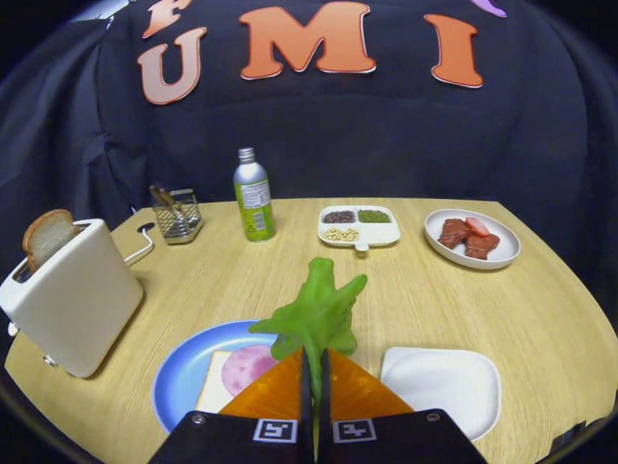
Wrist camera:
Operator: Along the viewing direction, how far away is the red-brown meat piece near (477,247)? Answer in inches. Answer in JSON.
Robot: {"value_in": 16.7}
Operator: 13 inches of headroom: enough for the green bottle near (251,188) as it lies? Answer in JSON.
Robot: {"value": true}
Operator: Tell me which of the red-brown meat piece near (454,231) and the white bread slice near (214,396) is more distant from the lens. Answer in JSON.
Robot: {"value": "red-brown meat piece"}
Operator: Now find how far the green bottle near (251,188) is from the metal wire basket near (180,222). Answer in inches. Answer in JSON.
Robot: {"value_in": 8.0}
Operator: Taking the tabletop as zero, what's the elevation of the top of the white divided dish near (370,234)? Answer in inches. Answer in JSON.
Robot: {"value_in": 0.8}
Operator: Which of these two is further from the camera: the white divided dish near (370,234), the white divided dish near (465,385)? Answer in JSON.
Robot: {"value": "white divided dish near (370,234)"}
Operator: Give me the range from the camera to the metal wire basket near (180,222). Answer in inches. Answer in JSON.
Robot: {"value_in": 20.2}
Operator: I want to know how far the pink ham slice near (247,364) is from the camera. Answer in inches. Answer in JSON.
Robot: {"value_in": 9.4}
